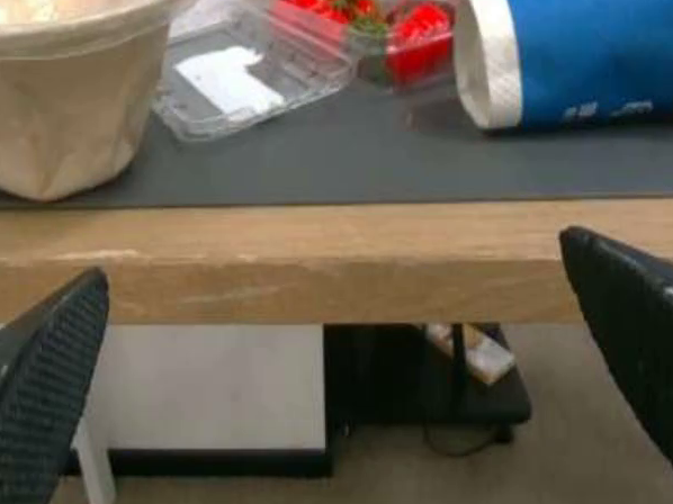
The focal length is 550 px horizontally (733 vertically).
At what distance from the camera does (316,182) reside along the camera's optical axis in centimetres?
23.2

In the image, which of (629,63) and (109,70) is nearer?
(109,70)

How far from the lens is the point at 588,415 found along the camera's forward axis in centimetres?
124.5

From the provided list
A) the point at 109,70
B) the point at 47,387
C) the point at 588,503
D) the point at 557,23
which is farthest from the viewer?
the point at 588,503

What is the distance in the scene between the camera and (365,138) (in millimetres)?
269

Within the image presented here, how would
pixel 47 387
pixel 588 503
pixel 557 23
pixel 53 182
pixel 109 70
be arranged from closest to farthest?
pixel 47 387, pixel 109 70, pixel 53 182, pixel 557 23, pixel 588 503

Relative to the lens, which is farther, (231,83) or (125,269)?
(231,83)

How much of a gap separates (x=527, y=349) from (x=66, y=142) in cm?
134.2

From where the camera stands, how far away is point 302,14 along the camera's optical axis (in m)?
0.35

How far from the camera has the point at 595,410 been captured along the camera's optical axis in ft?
4.12

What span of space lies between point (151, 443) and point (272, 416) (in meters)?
0.25

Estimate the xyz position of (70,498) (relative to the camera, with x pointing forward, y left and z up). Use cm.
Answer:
(103.4, 51.9, -36.3)

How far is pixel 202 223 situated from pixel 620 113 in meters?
0.20

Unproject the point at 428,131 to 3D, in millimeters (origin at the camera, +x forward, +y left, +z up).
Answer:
(274, -45, 45)

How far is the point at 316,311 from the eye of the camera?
19.4cm

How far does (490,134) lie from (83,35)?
0.18 meters

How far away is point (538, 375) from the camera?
1330mm

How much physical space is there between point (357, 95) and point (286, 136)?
66 mm

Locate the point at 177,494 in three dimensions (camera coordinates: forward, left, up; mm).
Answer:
(1051, 309, -354)

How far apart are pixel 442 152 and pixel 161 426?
93.1 cm

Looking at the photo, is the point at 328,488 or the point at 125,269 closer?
the point at 125,269

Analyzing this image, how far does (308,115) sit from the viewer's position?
0.29m

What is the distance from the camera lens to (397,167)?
242 mm
